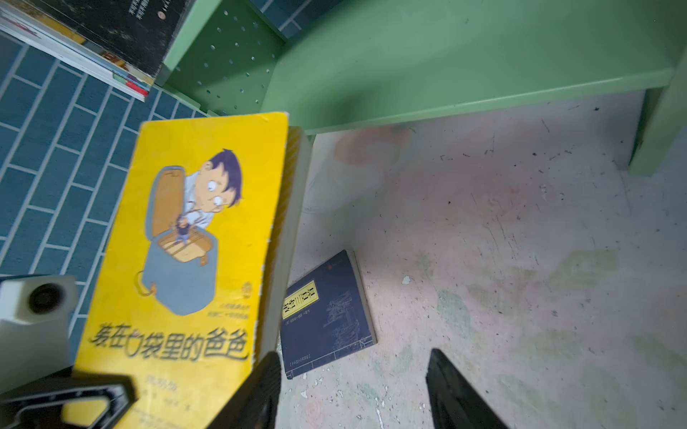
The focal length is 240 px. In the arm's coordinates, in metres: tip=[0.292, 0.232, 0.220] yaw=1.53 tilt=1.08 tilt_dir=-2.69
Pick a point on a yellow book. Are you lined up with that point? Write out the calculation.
Yellow book: at (196, 264)
Going straight down, the gripper lands at: (487, 347)
Error right in the picture ≈ -0.113 m
Error up in the picture ≈ 0.051 m
Picture right, in the arm's axes = (cos(yaw), sin(yaw)) = (cos(1.53), sin(1.53)) = (0.041, 0.999)
Picture up, in the arm's axes = (-sin(yaw), cos(yaw)) = (-0.999, 0.041)
Move = error right × picture right + error up × picture up = -0.113 × (0.041, 0.999) + 0.051 × (-0.999, 0.041) = (-0.056, -0.111) m
New position = tip + move = (0.292, 0.232) + (-0.056, -0.111) = (0.236, 0.121) m
Length of the move = √((-0.056)² + (-0.111)²) = 0.124 m
Lined up (within 0.02 m)? 0.124 ≥ 0.02, so no
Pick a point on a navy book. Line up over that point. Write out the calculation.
Navy book: at (327, 328)
Going straight down, the gripper lands at: (487, 347)
Error right in the picture ≈ -0.211 m
Error up in the picture ≈ 0.022 m
Picture right, in the arm's axes = (cos(yaw), sin(yaw)) = (cos(1.53), sin(1.53)) = (0.041, 0.999)
Picture up, in the arm's axes = (-sin(yaw), cos(yaw)) = (-0.999, 0.041)
Move = error right × picture right + error up × picture up = -0.211 × (0.041, 0.999) + 0.022 × (-0.999, 0.041) = (-0.031, -0.210) m
New position = tip + move = (0.292, 0.232) + (-0.031, -0.210) = (0.261, 0.022) m
Length of the move = √((-0.031)² + (-0.210)²) = 0.212 m
Lined up to begin with (within 0.02 m)? 0.212 ≥ 0.02, so no
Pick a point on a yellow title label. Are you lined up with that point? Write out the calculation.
Yellow title label: at (304, 297)
Going straight down, the gripper lands at: (487, 347)
Error right in the picture ≈ -0.262 m
Error up in the picture ≈ 0.068 m
Picture right, in the arm's axes = (cos(yaw), sin(yaw)) = (cos(1.53), sin(1.53)) = (0.041, 0.999)
Picture up, in the arm's axes = (-sin(yaw), cos(yaw)) = (-0.999, 0.041)
Move = error right × picture right + error up × picture up = -0.262 × (0.041, 0.999) + 0.068 × (-0.999, 0.041) = (-0.079, -0.259) m
New position = tip + move = (0.292, 0.232) + (-0.079, -0.259) = (0.213, -0.027) m
Length of the move = √((-0.079)² + (-0.259)²) = 0.271 m
Lined up (within 0.02 m)? 0.271 ≥ 0.02, so no
